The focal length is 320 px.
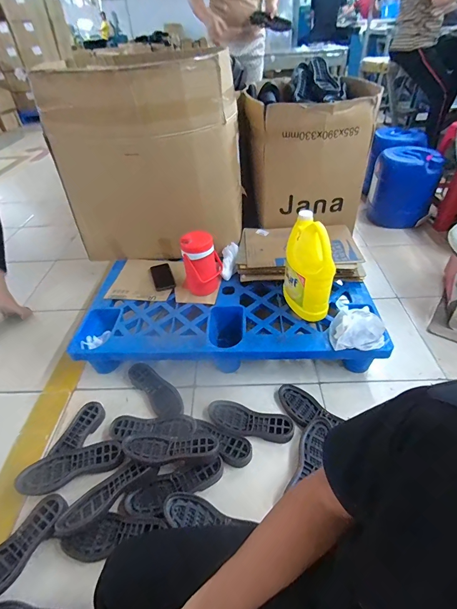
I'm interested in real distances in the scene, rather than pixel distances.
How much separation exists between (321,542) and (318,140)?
1.16 meters

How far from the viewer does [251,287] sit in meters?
1.20

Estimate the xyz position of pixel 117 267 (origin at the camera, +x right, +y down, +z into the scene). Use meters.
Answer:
(-0.459, -0.155, 1.321)

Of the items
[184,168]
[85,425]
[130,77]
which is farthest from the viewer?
[184,168]

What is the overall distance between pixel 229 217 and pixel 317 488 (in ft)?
3.35

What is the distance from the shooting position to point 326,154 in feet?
3.82

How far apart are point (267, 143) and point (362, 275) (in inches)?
23.35

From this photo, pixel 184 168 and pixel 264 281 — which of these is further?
pixel 264 281

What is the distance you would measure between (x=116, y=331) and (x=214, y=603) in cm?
80.4

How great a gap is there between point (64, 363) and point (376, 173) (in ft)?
5.66

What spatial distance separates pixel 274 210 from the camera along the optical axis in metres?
1.33

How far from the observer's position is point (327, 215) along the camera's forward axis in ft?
4.29

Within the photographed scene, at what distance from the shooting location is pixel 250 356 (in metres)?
0.98

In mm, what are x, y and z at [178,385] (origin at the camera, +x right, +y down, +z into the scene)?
(-165, 266, 1049)

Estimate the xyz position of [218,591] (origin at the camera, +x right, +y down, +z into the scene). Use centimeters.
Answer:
(-1.2, 35.8, 39.8)

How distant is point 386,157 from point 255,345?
4.230ft

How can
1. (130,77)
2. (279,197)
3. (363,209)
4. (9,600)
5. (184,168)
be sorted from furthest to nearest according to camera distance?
1. (363,209)
2. (279,197)
3. (184,168)
4. (130,77)
5. (9,600)

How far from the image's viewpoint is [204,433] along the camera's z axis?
0.85 m

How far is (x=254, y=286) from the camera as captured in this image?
3.947 ft

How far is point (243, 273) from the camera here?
119.5cm

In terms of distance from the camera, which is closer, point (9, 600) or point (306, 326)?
point (9, 600)

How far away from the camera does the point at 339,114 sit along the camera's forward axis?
41.84 inches

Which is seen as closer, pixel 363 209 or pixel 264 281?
pixel 264 281
